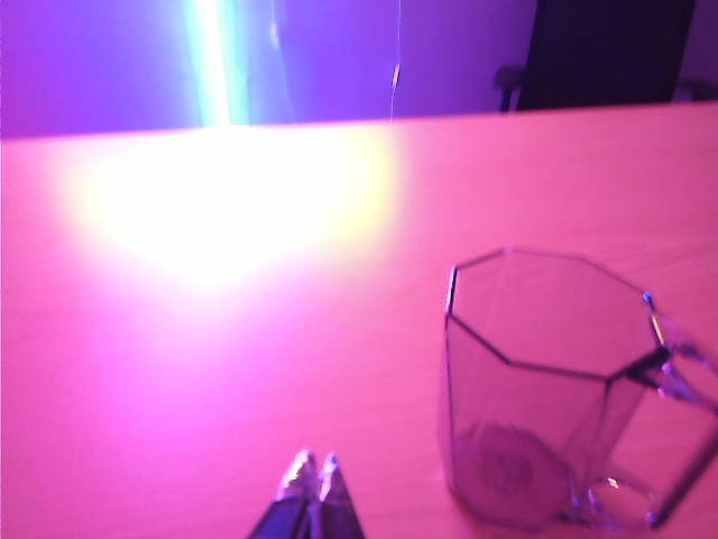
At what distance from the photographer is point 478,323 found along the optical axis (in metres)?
0.240

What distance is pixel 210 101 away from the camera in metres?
1.700

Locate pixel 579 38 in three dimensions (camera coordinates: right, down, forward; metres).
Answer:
(0.635, -0.699, 1.541)

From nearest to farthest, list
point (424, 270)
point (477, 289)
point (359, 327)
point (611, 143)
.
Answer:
point (477, 289) → point (359, 327) → point (424, 270) → point (611, 143)

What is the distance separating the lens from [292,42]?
1674 millimetres

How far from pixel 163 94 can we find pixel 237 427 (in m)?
1.642

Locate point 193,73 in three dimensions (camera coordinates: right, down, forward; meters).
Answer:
(-0.562, -0.633, 1.644)

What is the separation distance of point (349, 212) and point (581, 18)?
140.4cm

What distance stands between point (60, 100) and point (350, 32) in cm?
94.3

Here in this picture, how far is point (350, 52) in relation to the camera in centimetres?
172.7

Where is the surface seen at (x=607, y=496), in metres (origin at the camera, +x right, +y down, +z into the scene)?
(0.113, 0.107, 0.242)

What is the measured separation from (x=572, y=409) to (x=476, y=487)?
2.69 inches

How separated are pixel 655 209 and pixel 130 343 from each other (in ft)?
1.562

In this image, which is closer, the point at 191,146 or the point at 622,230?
the point at 622,230

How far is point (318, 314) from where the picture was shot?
35.4 centimetres

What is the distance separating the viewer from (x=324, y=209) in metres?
0.490

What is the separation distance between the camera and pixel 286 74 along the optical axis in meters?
1.721

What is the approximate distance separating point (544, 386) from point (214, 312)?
250mm

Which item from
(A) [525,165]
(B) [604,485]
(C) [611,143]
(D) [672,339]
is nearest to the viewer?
(D) [672,339]

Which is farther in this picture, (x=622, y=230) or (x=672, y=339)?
(x=622, y=230)

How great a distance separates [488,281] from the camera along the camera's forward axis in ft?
0.743

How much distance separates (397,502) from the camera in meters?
0.239

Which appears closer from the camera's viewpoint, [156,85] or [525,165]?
[525,165]
